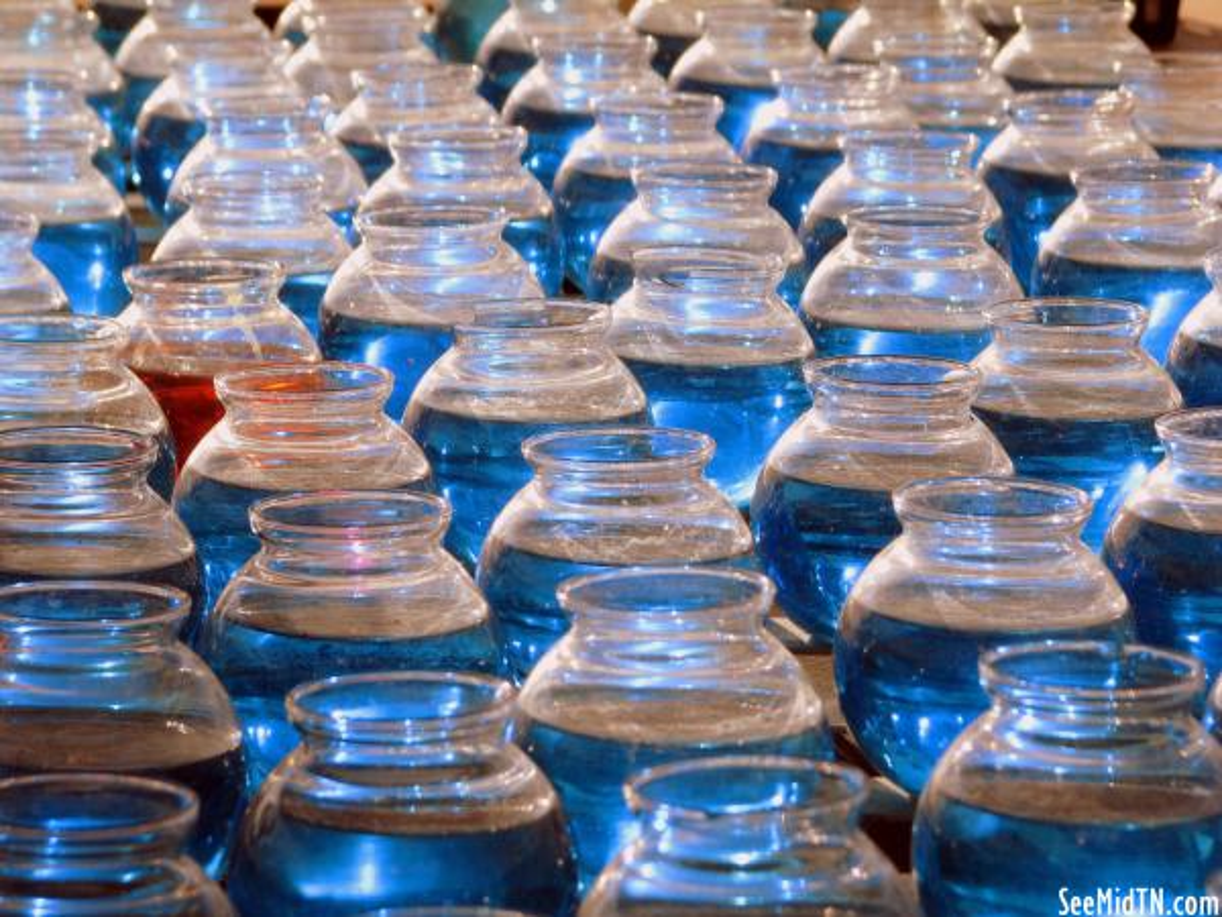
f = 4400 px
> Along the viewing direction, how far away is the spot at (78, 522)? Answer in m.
1.830m
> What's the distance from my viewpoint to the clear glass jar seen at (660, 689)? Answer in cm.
159.4cm
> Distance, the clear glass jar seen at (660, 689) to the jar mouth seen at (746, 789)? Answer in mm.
131mm
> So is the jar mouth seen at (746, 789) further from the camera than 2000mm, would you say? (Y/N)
N
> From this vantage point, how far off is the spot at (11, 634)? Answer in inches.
63.8in
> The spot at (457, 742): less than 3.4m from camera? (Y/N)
Y
